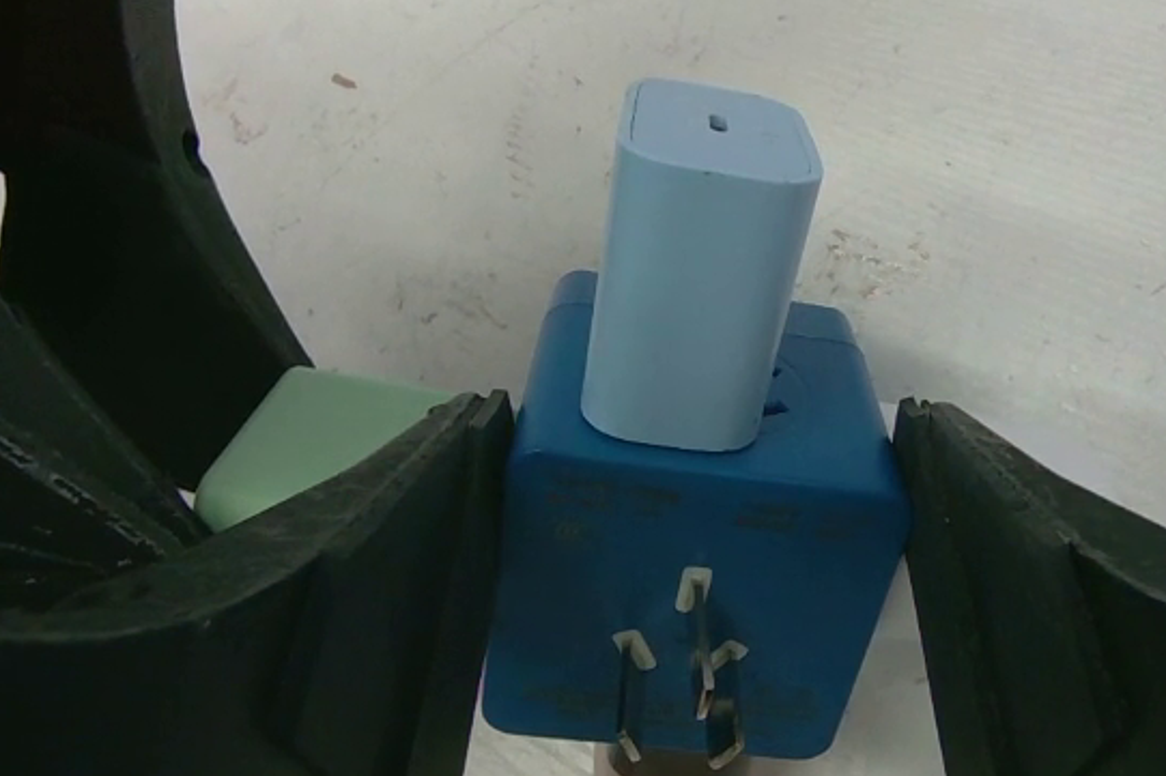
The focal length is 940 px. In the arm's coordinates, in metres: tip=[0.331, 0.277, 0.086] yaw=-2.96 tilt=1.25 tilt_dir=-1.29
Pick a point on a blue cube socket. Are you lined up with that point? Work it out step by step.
Blue cube socket: at (700, 564)
Where the gripper would land if lowered vertically: (703, 418)
Gap right in the image: about 0.002 m
Gap up in the image: about -0.024 m
Image right, in the arm's axes = (cos(yaw), sin(yaw)) = (cos(-2.96), sin(-2.96)) = (-0.984, -0.181)
Image up, in the arm's axes = (-sin(yaw), cos(yaw)) = (0.181, -0.984)
Move = gap right * image right + gap up * image up = 0.002 * (-0.984, -0.181) + (-0.024) * (0.181, -0.984) = (-0.006, 0.023) m
New position = tip + move = (0.331, 0.277) + (-0.006, 0.023) = (0.325, 0.300) m
Distance to move = sqrt((-0.006)^2 + 0.023^2) = 0.024 m
Lined up (within 0.02 m)? 0.024 >= 0.02, so no
